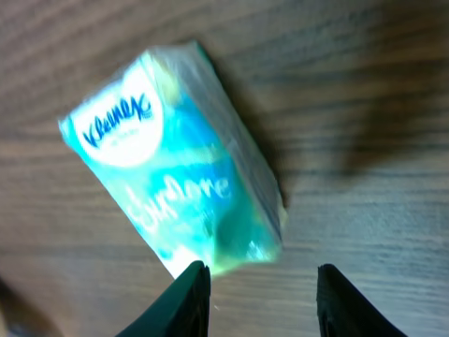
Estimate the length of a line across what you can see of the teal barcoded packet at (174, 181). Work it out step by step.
True size: about 5.3 cm
Endpoints: (128, 217), (245, 128)
Size in the image = sqrt((245 - 128)^2 + (217 - 128)^2) = 147 px
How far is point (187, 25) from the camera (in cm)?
10.0
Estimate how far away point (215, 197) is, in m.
0.09
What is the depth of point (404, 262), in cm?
11.9
